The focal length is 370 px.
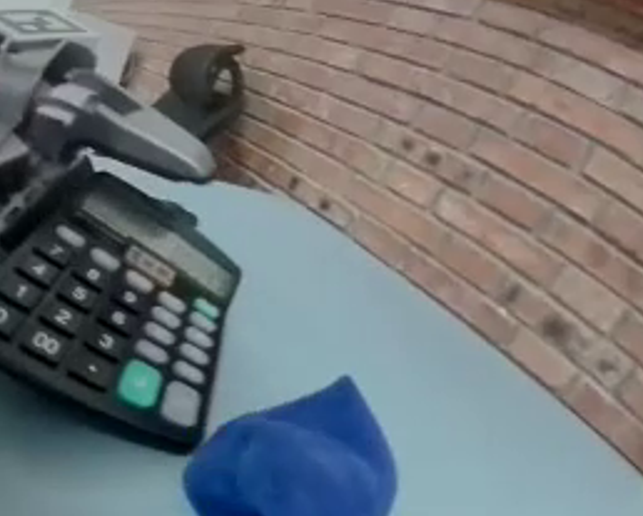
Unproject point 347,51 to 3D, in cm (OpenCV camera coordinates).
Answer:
(5.6, -46.6, 82.9)

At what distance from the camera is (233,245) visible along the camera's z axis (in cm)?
45.5

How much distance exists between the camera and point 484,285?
0.601m

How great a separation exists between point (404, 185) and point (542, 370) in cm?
40.6

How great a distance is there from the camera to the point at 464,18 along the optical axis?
0.666 meters

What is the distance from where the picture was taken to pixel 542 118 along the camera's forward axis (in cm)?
57.0

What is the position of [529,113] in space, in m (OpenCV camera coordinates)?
(0.337, -0.251, 0.583)

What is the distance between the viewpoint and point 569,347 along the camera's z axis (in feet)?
1.660

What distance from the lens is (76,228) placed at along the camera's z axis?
0.187 meters

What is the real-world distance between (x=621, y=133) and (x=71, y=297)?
694 millimetres

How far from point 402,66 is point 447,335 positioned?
1.779 feet

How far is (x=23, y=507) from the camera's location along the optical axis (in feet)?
0.344

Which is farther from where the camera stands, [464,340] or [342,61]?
[342,61]

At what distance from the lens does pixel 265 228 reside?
0.582 metres

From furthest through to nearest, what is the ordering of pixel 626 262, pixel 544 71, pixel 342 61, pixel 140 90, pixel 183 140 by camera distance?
pixel 140 90 → pixel 342 61 → pixel 544 71 → pixel 626 262 → pixel 183 140

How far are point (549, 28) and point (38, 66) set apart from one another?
0.723 meters

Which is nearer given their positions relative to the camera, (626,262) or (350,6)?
(626,262)

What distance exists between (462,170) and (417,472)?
54.6 centimetres

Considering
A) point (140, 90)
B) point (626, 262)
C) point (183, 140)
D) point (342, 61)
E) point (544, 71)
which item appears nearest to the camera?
point (183, 140)

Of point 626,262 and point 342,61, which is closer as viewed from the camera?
point 626,262

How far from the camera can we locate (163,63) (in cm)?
139.2

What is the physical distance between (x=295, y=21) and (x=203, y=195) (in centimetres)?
63.5

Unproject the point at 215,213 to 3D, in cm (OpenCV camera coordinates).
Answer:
(-15.1, -6.7, 54.1)
